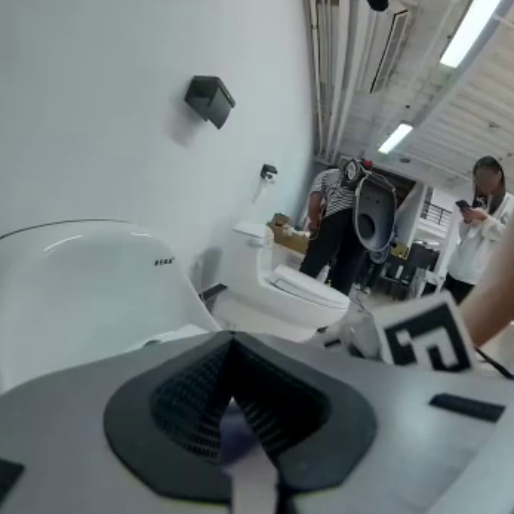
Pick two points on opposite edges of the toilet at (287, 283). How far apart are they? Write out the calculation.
Actual span ~ 67.0 cm
Opposite edges: (220, 272), (342, 293)
Apparent span = sqrt((342 - 220)**2 + (293 - 272)**2) = 124 px
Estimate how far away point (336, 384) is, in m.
0.060
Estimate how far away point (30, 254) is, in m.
0.185
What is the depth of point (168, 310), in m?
0.418
